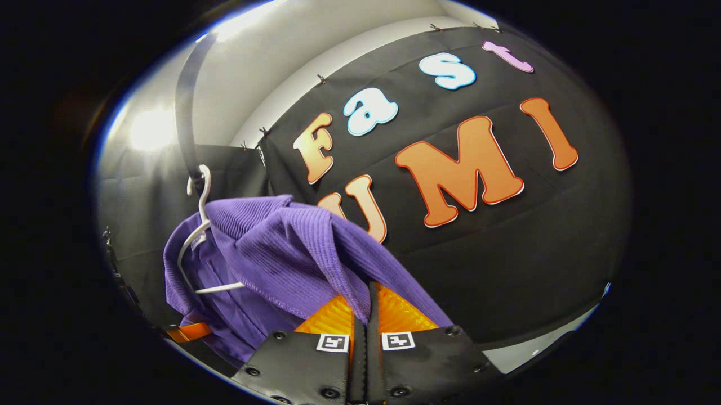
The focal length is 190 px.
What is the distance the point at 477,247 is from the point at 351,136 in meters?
0.694

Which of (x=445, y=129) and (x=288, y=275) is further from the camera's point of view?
(x=445, y=129)

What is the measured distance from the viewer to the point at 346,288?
0.339 feet

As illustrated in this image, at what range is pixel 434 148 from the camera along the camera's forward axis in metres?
0.551

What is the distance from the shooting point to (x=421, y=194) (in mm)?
593

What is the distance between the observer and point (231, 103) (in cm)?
129.2

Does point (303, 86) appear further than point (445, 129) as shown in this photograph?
Yes

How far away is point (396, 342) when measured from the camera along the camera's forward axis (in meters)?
0.061

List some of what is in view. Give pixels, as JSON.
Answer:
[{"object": "hanger hook", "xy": [201, 183]}, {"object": "rail", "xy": [188, 118]}]

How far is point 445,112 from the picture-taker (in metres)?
0.515

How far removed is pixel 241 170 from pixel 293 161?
0.335 metres

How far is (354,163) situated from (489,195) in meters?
0.521

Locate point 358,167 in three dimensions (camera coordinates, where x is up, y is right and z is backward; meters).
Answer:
(0.176, -0.012, -0.701)

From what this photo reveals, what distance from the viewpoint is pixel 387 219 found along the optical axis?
67.4cm

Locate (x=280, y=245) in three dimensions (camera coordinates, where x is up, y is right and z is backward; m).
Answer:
(-0.033, -0.061, -0.124)

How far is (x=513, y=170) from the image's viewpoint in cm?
42.2

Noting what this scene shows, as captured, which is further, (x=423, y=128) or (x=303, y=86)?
(x=303, y=86)

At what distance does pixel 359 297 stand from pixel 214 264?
22.3 centimetres
